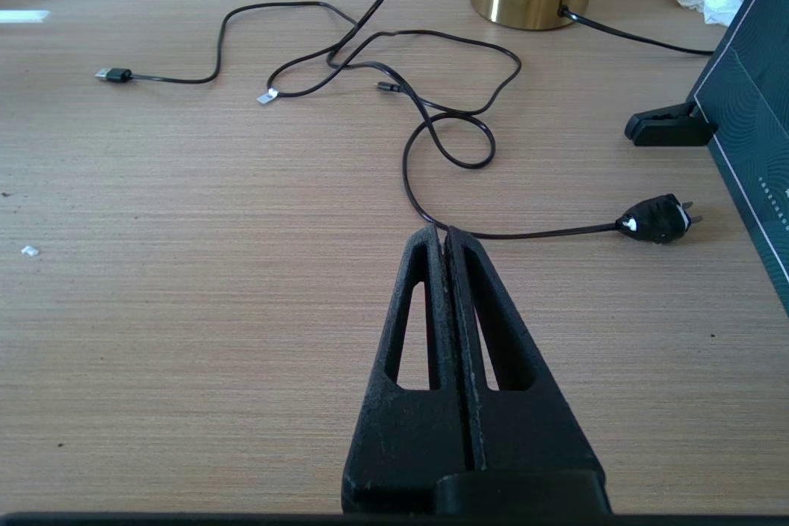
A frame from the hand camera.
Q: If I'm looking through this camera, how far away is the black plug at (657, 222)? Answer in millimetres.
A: Approximately 333 mm.
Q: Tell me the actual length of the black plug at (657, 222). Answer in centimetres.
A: I make the black plug at (657, 222) about 4.7 cm.
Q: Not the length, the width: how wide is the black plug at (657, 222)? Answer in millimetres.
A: Something like 32 mm.
